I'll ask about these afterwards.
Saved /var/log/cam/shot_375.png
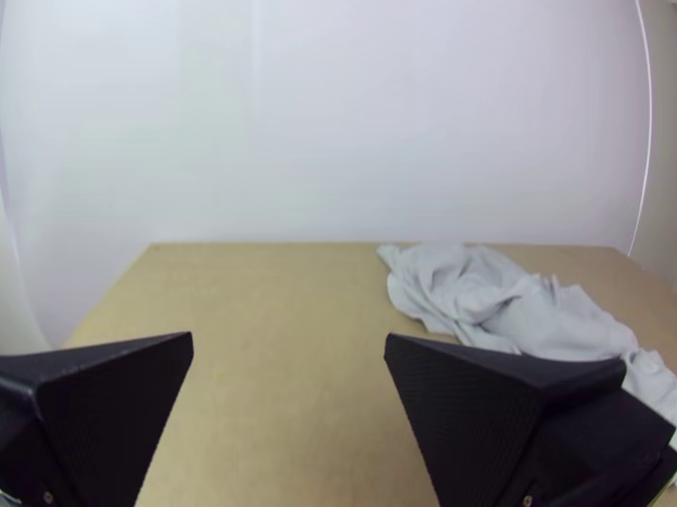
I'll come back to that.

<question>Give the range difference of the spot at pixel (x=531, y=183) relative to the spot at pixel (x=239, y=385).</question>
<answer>The spot at pixel (x=531, y=183) is 37.0 cm farther back.</answer>
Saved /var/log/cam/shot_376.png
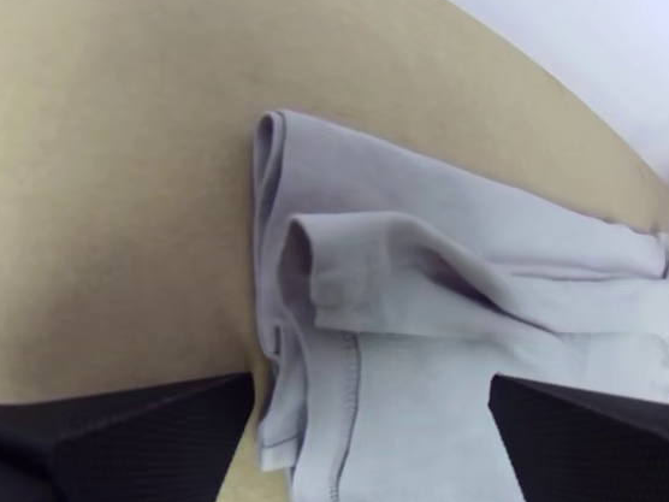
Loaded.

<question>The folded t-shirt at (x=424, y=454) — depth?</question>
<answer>I'd say 12.4 cm.</answer>
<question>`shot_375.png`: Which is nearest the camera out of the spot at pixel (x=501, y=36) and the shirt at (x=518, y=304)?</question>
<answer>The shirt at (x=518, y=304), I think.</answer>
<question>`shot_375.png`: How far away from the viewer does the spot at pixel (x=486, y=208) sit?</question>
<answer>63.2 cm or so.</answer>
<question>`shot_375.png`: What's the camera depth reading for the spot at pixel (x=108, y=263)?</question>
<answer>Depth: 53.2 cm.</answer>
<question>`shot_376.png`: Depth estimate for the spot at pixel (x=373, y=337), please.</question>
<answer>It's roughly 12.0 cm from the lens.</answer>
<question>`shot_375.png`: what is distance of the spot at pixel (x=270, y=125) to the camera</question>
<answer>Close to 50.0 cm.</answer>
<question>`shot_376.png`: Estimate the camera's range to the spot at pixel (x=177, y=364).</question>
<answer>The depth is 10.0 cm.</answer>
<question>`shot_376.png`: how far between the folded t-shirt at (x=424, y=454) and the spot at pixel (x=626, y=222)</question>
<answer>About 37.8 cm apart.</answer>
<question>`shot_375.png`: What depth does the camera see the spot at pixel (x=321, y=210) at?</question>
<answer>That's 57.5 cm.</answer>
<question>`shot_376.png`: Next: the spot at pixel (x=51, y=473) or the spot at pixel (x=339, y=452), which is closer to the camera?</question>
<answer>Should be the spot at pixel (x=51, y=473).</answer>
